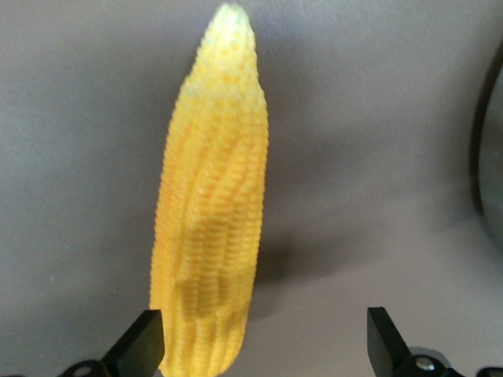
To center the corn at (210, 203) on the tool axis, the gripper moves 0.022 m left and 0.055 m up.
Looking through the camera, the corn at (210, 203) is about 0.143 m away.
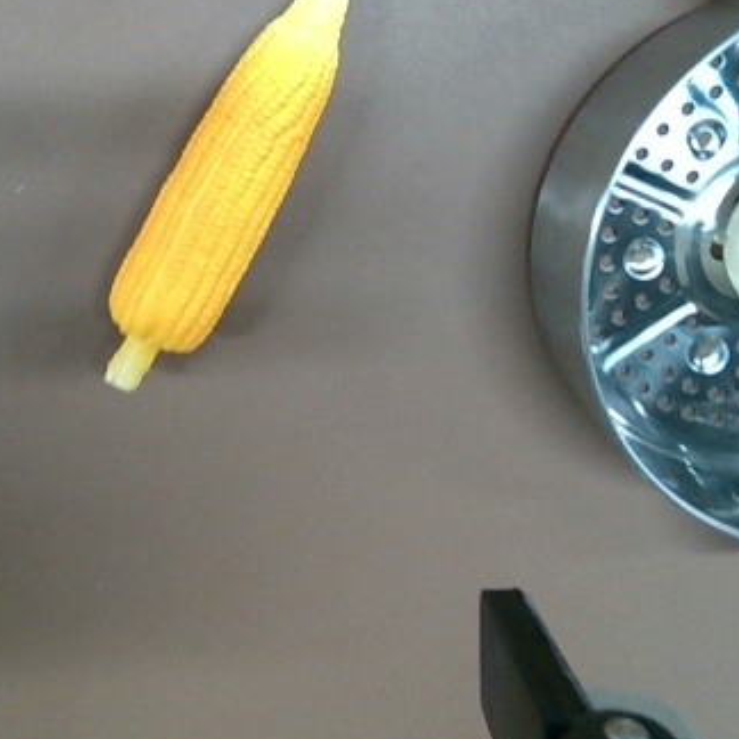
To center the corn at (217, 201) on the tool axis, the gripper moves 0.014 m left and 0.070 m up.
Looking through the camera, the corn at (217, 201) is about 0.377 m away.
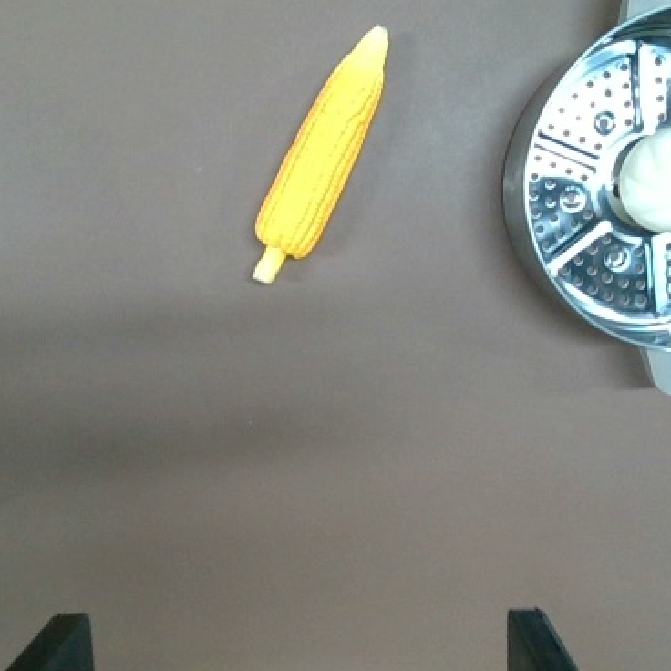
To center the corn at (298, 206) on the tool axis, the gripper moves 0.024 m left and 0.136 m up.
Looking through the camera, the corn at (298, 206) is about 0.531 m away.
